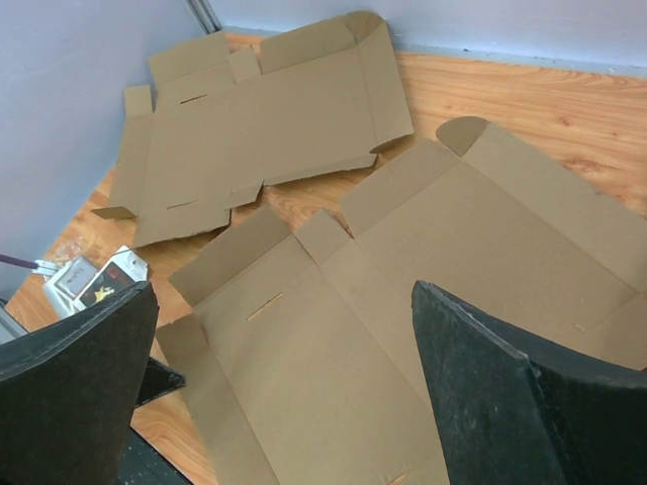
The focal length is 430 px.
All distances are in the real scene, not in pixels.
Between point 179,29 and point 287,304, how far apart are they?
2.267ft

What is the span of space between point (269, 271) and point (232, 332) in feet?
0.322

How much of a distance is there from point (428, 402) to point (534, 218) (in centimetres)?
24.9

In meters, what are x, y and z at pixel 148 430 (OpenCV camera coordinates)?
(-0.227, 0.244, 0.540)

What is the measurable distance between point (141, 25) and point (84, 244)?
0.451 meters

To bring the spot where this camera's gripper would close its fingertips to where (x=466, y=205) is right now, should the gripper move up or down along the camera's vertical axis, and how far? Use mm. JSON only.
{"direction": "up", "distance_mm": 64}

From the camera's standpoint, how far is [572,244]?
0.510 metres

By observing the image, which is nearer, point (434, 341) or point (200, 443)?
point (434, 341)

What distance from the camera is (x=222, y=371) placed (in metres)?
0.552

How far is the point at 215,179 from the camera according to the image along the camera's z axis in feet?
2.341

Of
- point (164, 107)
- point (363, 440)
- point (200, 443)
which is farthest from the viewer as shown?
point (164, 107)

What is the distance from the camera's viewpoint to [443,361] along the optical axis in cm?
12.3

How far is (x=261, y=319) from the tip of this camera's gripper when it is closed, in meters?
0.436

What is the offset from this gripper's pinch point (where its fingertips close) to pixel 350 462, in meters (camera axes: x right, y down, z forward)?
(0.047, 0.216, 0.316)

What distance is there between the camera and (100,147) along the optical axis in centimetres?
84.4

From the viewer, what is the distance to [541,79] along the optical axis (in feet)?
2.061

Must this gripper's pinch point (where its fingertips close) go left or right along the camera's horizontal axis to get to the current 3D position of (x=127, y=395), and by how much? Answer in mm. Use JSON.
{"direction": "left", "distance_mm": 36}

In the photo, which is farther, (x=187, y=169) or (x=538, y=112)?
(x=187, y=169)

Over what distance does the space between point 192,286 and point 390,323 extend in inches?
11.18

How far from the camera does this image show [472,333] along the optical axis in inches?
4.08

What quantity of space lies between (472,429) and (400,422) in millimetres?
398

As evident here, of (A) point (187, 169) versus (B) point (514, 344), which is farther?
(A) point (187, 169)

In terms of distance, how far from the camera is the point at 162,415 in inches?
21.46

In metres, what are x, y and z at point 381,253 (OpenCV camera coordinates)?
(0.073, 0.014, 0.570)

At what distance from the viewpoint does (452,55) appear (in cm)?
71.0

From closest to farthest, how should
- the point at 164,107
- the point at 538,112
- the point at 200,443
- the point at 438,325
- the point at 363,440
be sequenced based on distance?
the point at 438,325 < the point at 363,440 < the point at 200,443 < the point at 538,112 < the point at 164,107

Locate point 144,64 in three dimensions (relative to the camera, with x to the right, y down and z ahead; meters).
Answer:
(-0.372, -0.370, 0.863)
